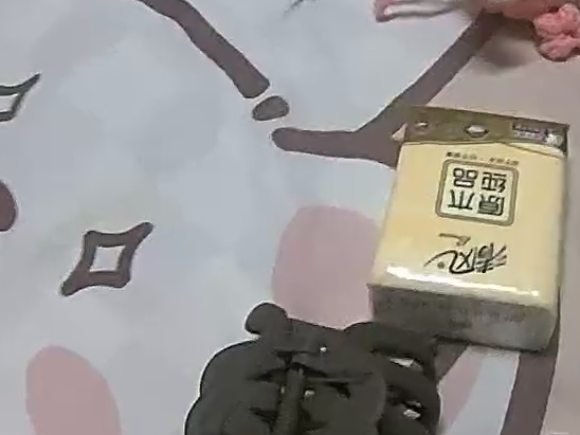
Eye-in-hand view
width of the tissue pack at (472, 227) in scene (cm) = 5.3
